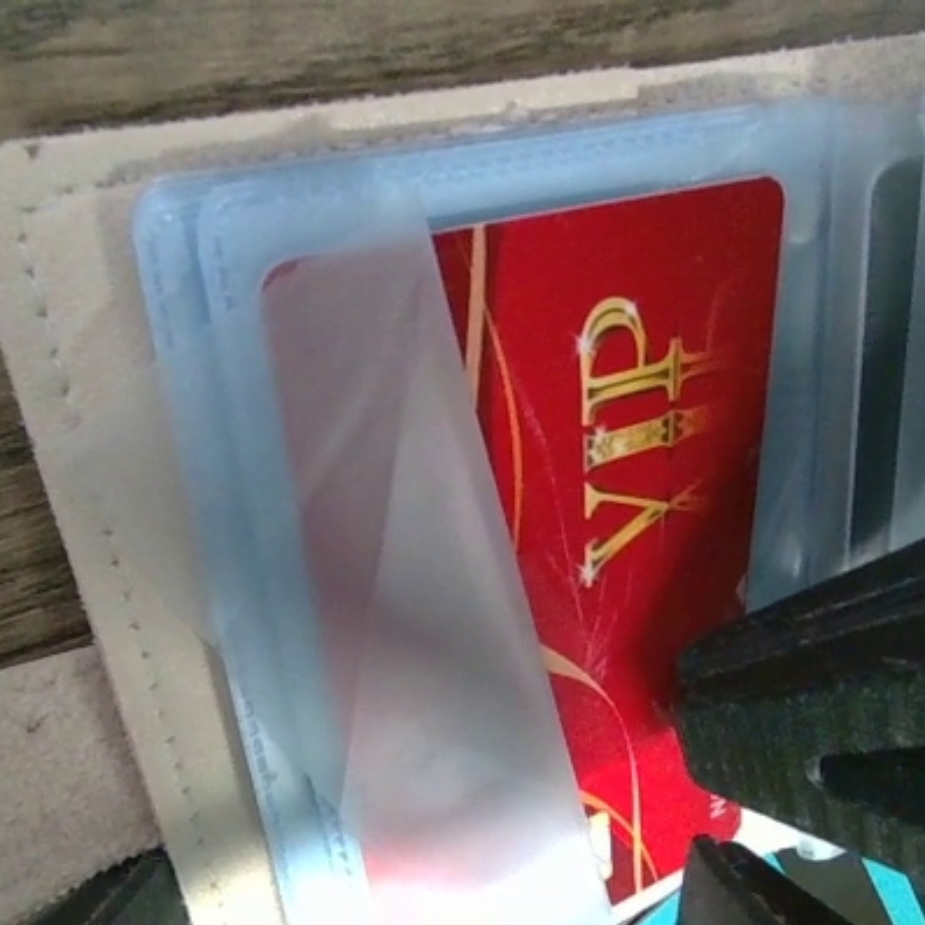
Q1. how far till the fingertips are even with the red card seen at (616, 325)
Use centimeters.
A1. about 1.6 cm

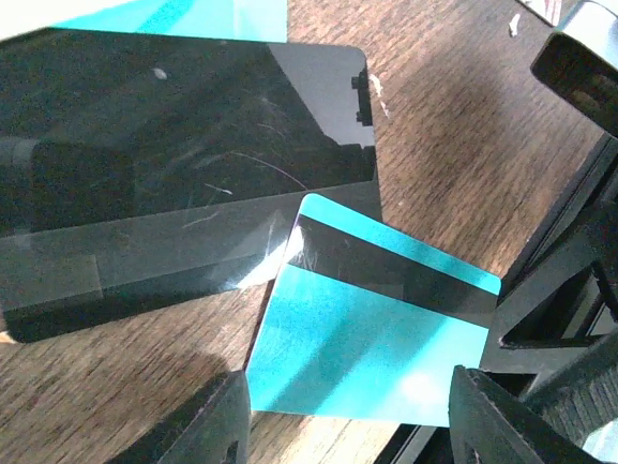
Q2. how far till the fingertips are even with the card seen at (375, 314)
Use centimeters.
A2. about 2.8 cm

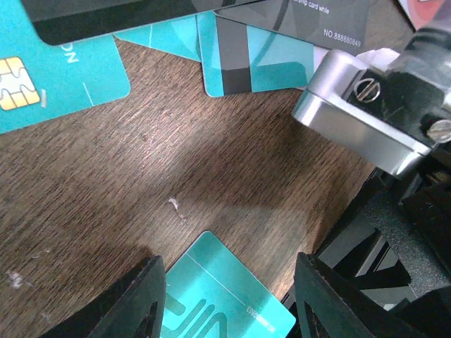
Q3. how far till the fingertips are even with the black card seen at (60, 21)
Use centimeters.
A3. about 0.5 cm

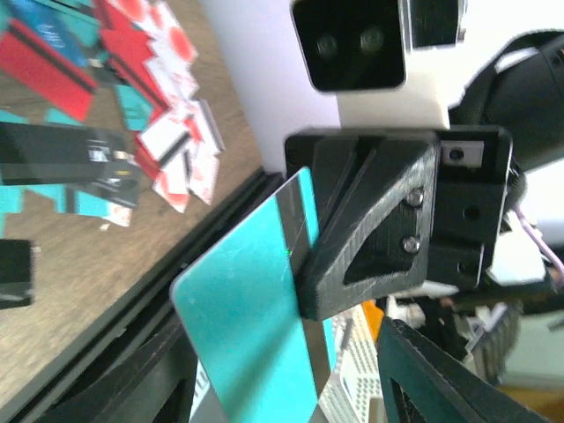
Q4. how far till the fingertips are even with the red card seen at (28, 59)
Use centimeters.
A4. about 27.2 cm

